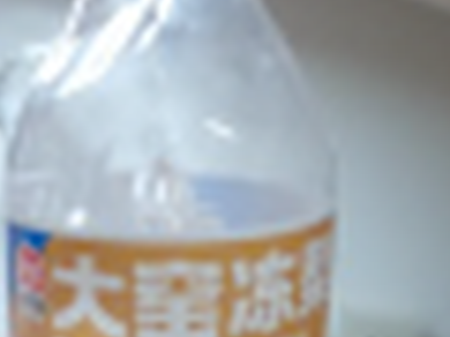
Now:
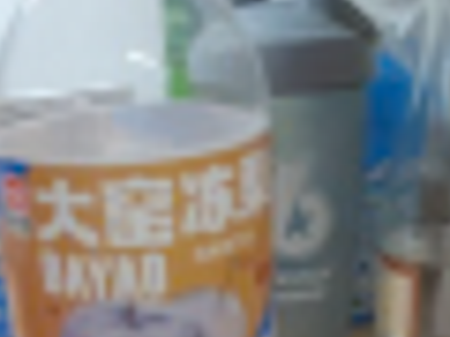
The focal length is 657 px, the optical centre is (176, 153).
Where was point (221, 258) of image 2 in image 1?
moved
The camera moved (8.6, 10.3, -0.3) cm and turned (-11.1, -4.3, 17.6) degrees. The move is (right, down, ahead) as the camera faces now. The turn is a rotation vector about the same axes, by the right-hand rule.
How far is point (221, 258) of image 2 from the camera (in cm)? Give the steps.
Match in image 1: it moved, so can't triangulate
Depth by eye ≈ 11.8 cm
